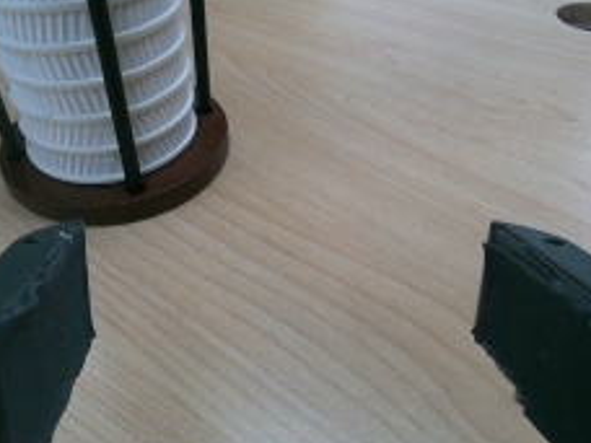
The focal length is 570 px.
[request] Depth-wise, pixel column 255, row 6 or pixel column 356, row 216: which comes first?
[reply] Pixel column 356, row 216
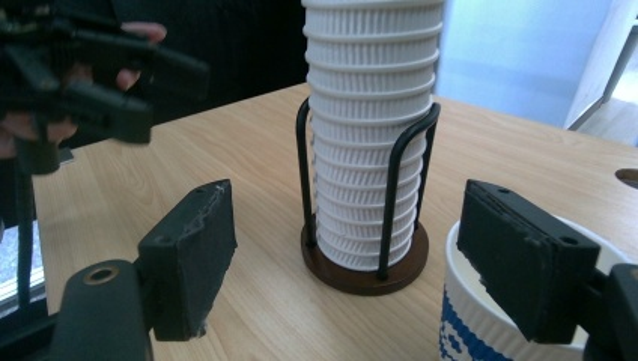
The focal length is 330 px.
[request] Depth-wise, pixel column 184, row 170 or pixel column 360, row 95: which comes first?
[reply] Pixel column 360, row 95
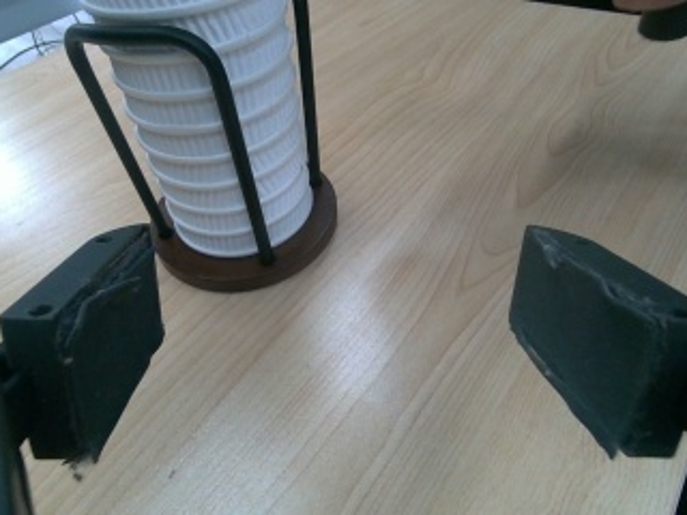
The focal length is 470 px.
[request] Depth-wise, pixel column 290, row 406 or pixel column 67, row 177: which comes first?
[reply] Pixel column 290, row 406
